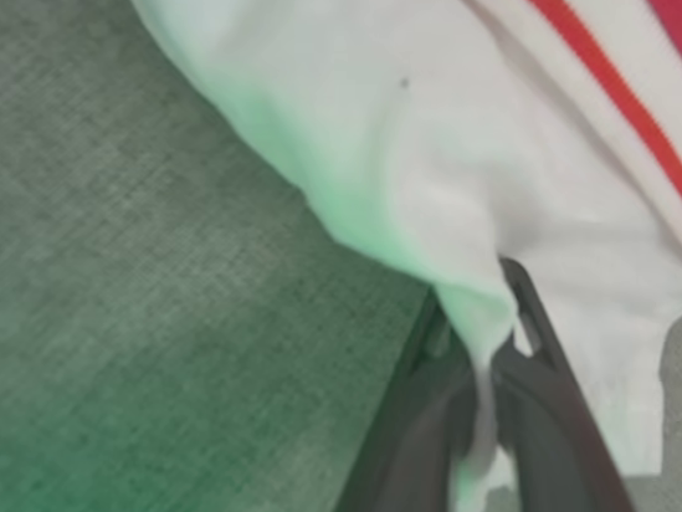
the spot at (37, 158) z-depth (metres): 0.096
depth reading for the spot at (61, 92) (metres): 0.096
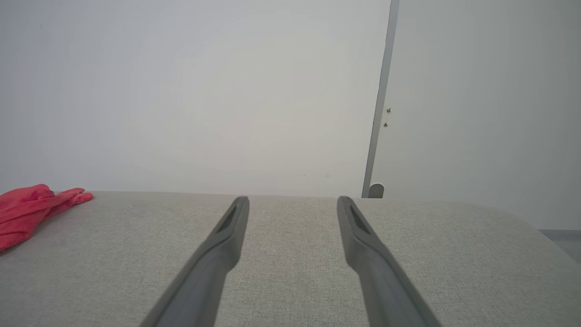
the spot at (253, 219) z-depth (metres): 0.367
depth reading for the spot at (286, 254) (metres): 0.297
